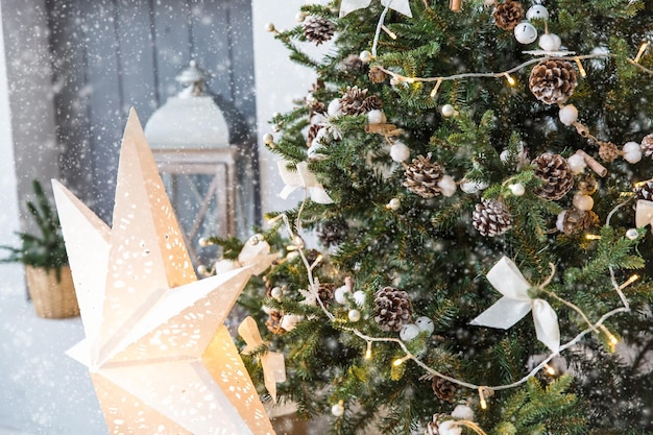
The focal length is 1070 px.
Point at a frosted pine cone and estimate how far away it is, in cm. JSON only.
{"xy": [553, 176], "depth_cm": 122.2}
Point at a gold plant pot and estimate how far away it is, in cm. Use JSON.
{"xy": [52, 292], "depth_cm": 211.5}
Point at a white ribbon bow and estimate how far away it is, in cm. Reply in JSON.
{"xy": [518, 305], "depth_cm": 125.6}
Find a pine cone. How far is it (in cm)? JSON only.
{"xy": [553, 80], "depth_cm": 122.2}
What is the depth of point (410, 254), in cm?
139.8
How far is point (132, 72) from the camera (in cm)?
206.0
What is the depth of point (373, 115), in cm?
131.5
